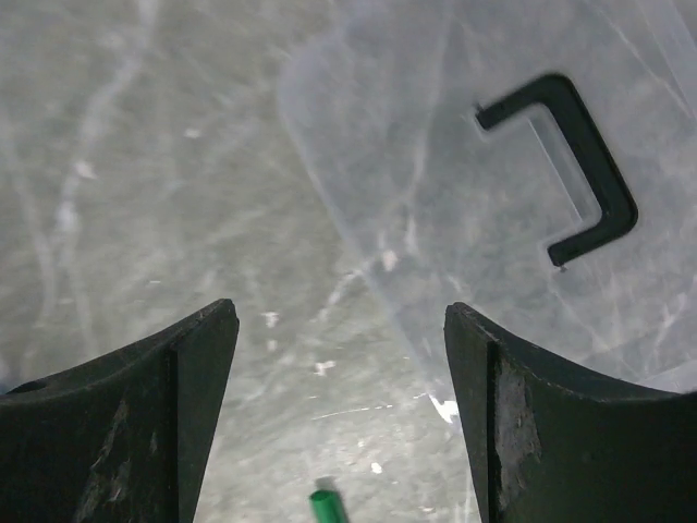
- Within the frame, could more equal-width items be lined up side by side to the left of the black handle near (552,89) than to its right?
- Yes
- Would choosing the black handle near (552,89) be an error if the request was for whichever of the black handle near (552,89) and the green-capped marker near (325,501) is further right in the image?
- No
